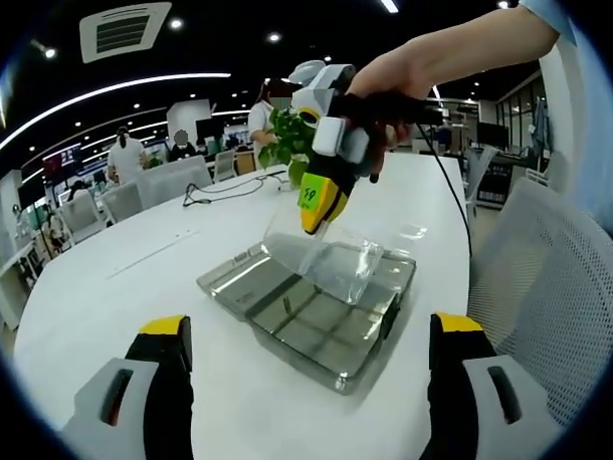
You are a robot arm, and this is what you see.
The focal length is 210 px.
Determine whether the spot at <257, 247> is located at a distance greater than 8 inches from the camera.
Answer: Yes
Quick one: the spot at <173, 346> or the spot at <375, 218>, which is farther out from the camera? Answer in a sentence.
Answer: The spot at <375, 218> is the more distant one.
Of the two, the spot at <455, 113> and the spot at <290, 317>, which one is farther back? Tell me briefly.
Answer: The spot at <455, 113>, by depth.
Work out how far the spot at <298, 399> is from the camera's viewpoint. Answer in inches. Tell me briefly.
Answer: Close to 5.4 inches.
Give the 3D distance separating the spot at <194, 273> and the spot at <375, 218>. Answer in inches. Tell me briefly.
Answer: Close to 15.2 inches.
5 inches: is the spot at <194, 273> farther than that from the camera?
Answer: Yes
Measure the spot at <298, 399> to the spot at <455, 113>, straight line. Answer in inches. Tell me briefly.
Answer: Estimated: 235.6 inches.
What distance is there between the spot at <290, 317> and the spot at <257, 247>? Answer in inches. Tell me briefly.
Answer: Close to 5.5 inches.
